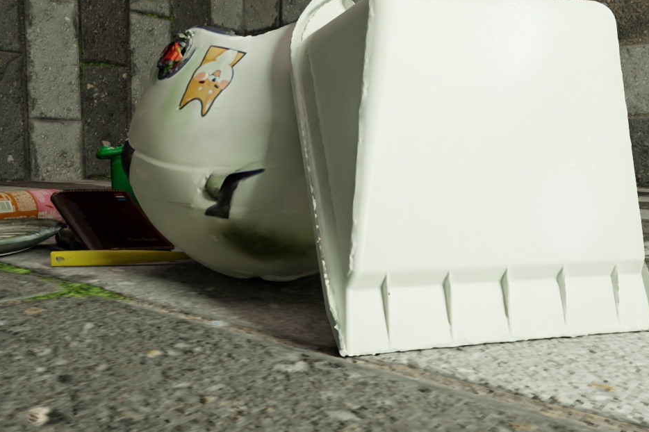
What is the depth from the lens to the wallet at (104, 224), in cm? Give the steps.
Edges: (51, 197), (173, 247)
True size across the line of sight: about 14.6 cm
Size in pixels = sqrt((173 - 51)^2 + (247 - 197)^2) = 132 px
Focal length: about 640 px
Depth = focal length * true size / size in pixels = 640 * 14.6 / 132 = 70.8 cm
